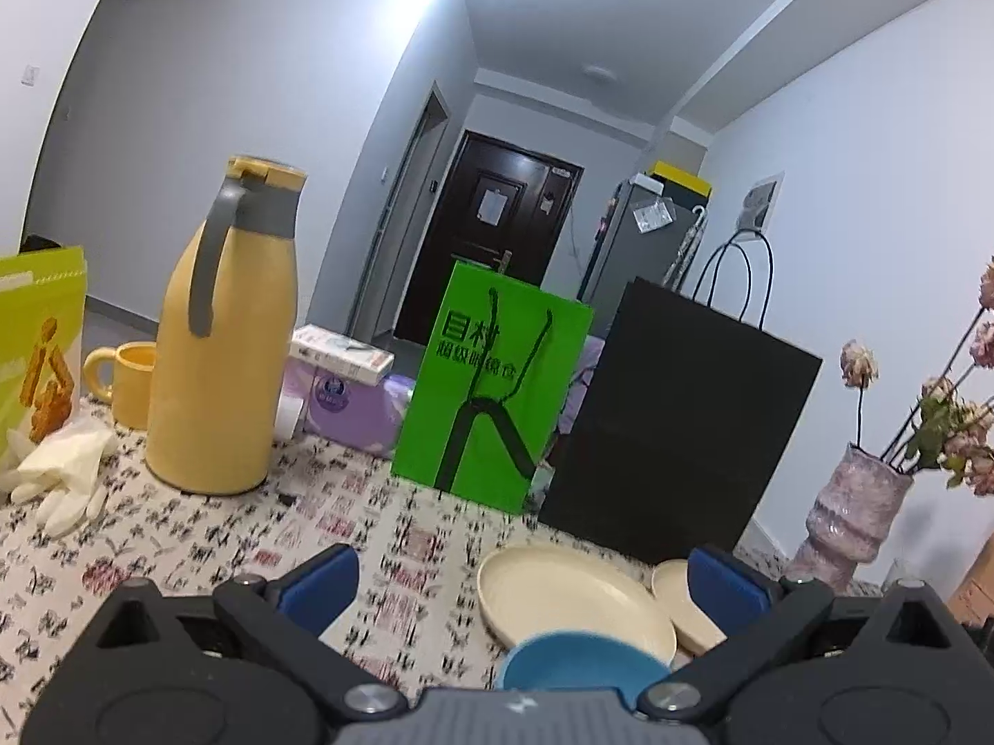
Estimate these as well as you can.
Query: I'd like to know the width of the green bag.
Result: 18.1 cm
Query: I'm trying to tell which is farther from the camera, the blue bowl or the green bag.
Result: the green bag
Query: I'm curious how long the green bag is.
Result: 28.2 cm
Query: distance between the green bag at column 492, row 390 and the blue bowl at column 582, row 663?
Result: 36.3 cm
